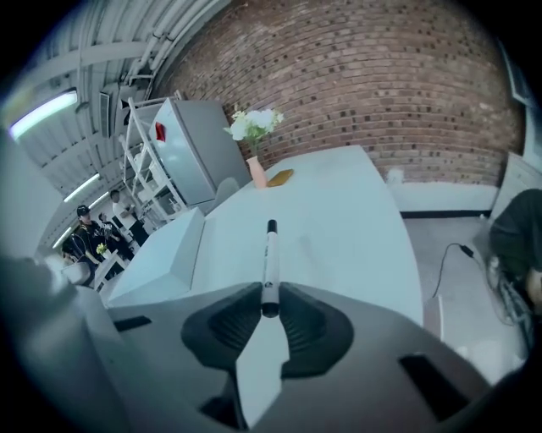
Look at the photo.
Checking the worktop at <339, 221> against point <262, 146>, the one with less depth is the worktop at <339, 221>.
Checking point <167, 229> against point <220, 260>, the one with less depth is point <220, 260>.
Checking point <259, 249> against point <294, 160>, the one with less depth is point <259, 249>.
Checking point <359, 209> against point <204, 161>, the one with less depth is point <359, 209>.
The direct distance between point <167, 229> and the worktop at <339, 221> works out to 50 centimeters.
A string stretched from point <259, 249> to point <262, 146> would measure 121 centimeters.
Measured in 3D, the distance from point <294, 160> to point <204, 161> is 67 centimeters.
